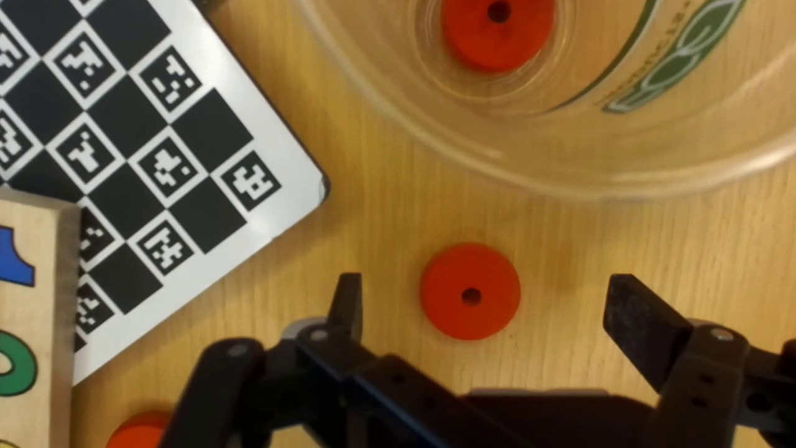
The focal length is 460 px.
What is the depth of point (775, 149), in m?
0.166
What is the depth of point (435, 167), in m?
0.168
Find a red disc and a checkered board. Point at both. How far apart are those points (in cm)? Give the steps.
Red disc: pixel (471, 280), depth: about 16.7 cm
Checkered board: pixel (145, 134), depth: about 14.9 cm
Difference across the image: about 12.0 cm
Depth difference = 16.7 - 14.9 = 1.8 cm
Distance = sqrt(difference across the image^2 + depth difference^2) = sqrt(12.0^2 + 1.8^2) = 12.1 cm
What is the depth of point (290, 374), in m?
0.110
